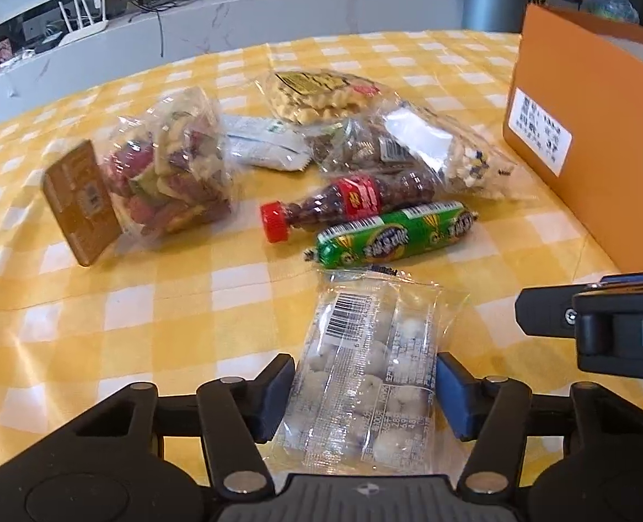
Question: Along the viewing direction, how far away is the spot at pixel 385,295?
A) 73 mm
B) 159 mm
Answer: B) 159 mm

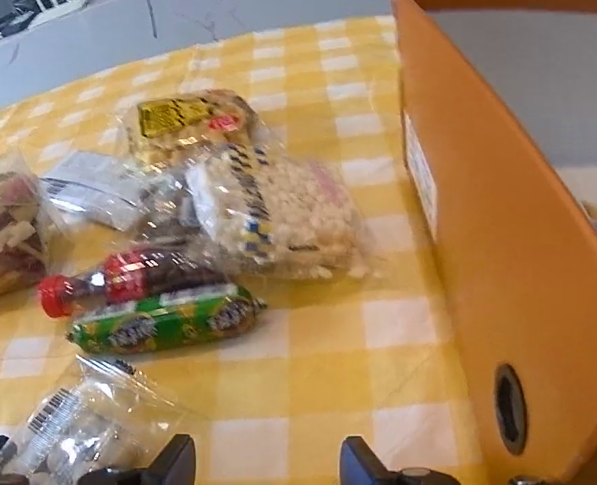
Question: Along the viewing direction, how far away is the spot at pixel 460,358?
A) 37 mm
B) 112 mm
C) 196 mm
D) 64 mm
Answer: C) 196 mm

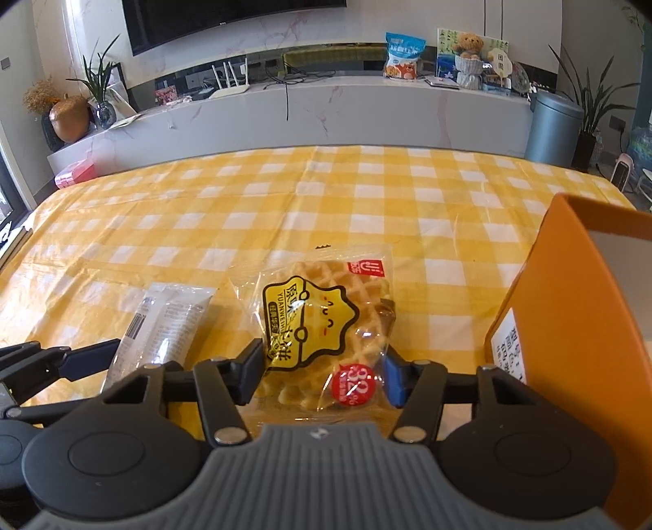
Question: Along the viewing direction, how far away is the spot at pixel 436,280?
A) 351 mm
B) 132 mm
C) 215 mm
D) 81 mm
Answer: C) 215 mm

